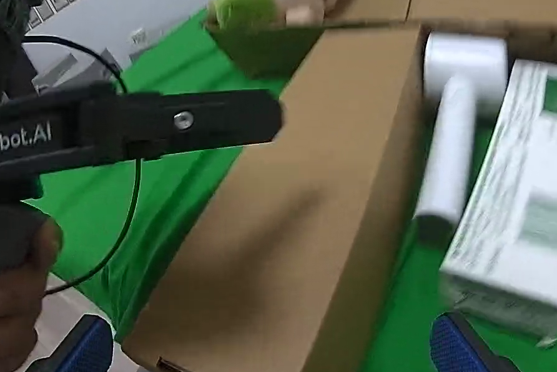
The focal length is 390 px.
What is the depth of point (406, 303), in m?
0.181
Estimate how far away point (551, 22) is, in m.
0.233
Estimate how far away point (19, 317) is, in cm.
12.9
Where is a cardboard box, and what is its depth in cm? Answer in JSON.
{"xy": [263, 310], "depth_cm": 14.4}
